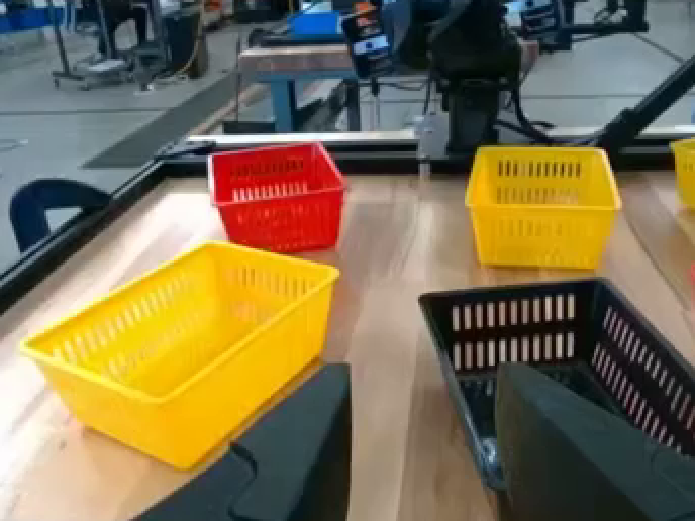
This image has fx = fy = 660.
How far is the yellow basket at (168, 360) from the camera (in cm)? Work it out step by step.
True span ~ 16.1 cm
Opposite edges: (84, 423), (291, 259)
Span in the image = sqrt((291 - 84)**2 + (423 - 259)**2) = 264 px
Depth = focal length * true span / span in the image = 660 * 16.1 / 264 = 40.3 cm
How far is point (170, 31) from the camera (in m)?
4.42
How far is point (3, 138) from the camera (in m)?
3.92
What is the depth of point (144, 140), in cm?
364.8
